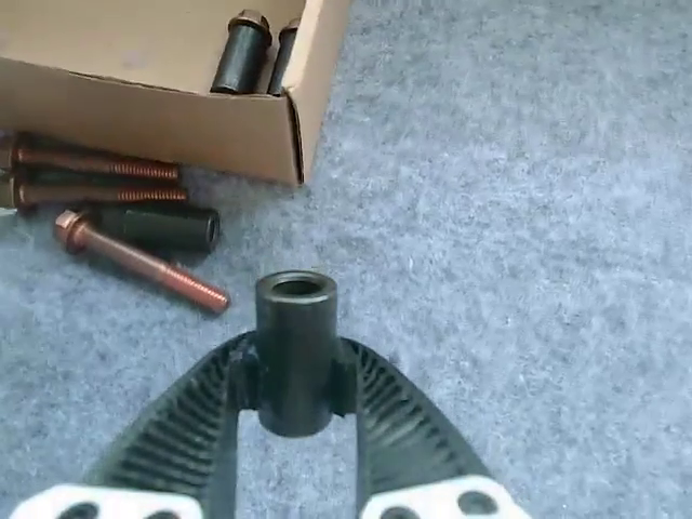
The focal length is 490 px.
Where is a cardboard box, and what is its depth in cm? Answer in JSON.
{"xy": [104, 91], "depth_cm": 16.0}
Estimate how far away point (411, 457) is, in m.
0.086
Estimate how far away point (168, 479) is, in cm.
8.0
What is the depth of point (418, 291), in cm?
20.6
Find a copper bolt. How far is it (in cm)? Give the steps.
Location: (76, 233)
Endpoints: (55, 220), (219, 313)
Span in the image = √((219 − 55)² + (313 − 220)²) = 189 px
Real span ≈ 7.8 cm
Depth = focal length × real span / span in the image = 490 × 7.8 / 189 = 20.2 cm
